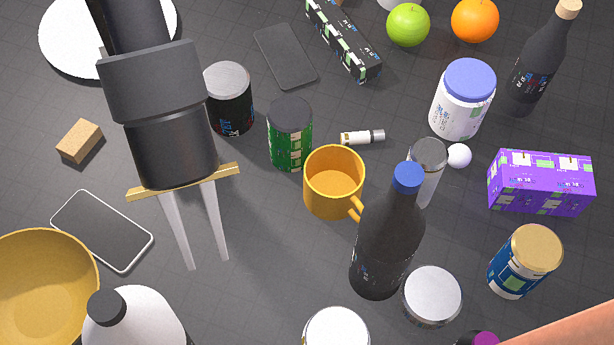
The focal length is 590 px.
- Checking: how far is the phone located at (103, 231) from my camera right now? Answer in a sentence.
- From the look of it, the phone located at (103, 231) is 862 mm from the camera.
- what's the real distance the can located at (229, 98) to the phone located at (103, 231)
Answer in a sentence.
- distance from the can located at (229, 98) to the phone located at (103, 231) is roughly 269 mm
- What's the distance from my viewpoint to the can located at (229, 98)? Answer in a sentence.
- From the viewpoint of this photo, the can located at (229, 98) is 861 mm away.
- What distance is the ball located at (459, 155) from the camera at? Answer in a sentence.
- Along the camera's viewing axis, the ball located at (459, 155) is 900 mm out.
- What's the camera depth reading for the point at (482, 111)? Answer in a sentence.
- The camera is separated from the point at (482, 111) by 885 mm.
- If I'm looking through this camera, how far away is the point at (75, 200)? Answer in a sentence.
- The distance from the camera to the point at (75, 200) is 885 mm.
